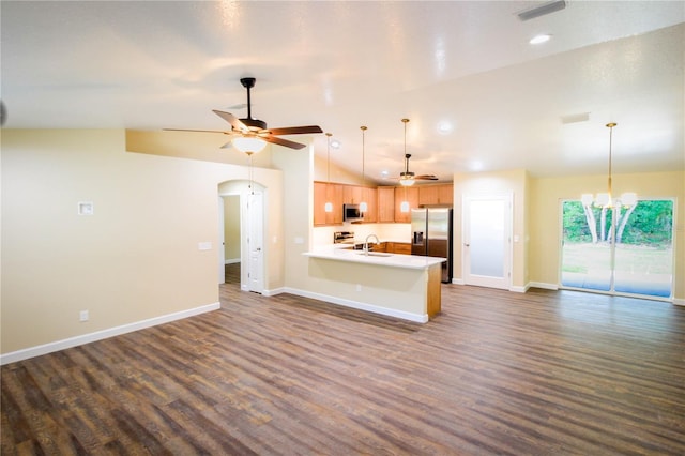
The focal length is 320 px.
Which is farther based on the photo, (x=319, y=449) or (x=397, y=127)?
(x=397, y=127)

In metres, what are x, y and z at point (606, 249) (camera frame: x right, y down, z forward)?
(5.52, 0.46, 6.79)

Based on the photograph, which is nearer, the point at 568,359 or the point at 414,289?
the point at 568,359

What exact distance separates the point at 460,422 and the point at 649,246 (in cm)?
660

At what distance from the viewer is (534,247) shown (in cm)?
743

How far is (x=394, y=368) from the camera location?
348 centimetres

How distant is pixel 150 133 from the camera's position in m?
5.07

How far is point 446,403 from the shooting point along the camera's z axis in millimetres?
2852

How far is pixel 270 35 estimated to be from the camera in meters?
2.11

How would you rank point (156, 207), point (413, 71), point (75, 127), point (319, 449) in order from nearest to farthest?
point (319, 449)
point (413, 71)
point (75, 127)
point (156, 207)

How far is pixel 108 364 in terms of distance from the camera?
362 cm

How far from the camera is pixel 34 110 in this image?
3111mm

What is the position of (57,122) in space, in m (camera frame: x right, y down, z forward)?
(-3.21, -1.19, 3.65)

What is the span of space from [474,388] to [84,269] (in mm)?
4837

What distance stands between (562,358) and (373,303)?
270 cm

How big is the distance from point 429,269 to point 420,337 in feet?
3.83

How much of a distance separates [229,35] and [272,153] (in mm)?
4837

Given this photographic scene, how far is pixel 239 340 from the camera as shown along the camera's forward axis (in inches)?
169

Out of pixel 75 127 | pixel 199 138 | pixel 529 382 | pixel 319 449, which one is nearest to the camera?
pixel 319 449

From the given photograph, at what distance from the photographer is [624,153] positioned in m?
5.39

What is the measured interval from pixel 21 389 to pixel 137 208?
2369mm

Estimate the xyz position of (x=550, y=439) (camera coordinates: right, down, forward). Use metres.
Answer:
(1.53, 1.55, 2.38)

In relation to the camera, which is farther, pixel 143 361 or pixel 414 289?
pixel 414 289
